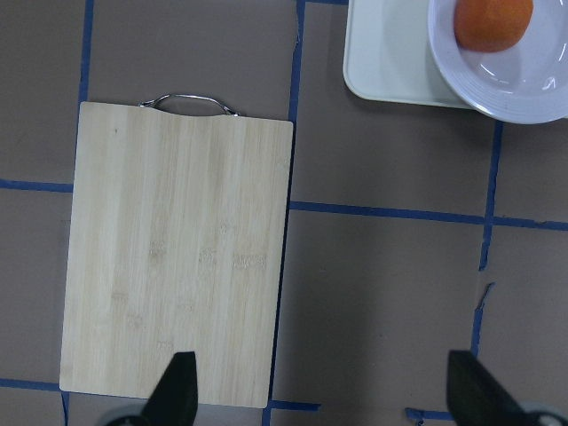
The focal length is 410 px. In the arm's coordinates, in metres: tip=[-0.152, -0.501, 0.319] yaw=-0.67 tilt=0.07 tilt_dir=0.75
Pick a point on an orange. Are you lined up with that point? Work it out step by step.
Orange: at (488, 26)
Where the gripper would land: (294, 252)
Offset right in the picture ≈ 0.195 m
Offset up in the picture ≈ 0.234 m
Picture right, in the arm's axes = (cos(yaw), sin(yaw)) = (cos(-0.67), sin(-0.67)) = (0.784, -0.621)
Picture up, in the arm's axes = (-sin(yaw), cos(yaw)) = (0.621, 0.784)
Move = offset right × picture right + offset up × picture up = 0.195 × (0.784, -0.621) + 0.234 × (0.621, 0.784) = (0.298, 0.062) m
Target = tip + move = (-0.152, -0.501) + (0.298, 0.062) = (0.146, -0.439) m
Length of the move = √(0.298² + 0.062²) = 0.304 m
Lined up (within 0.02 m)? 0.304 ≥ 0.02, so no
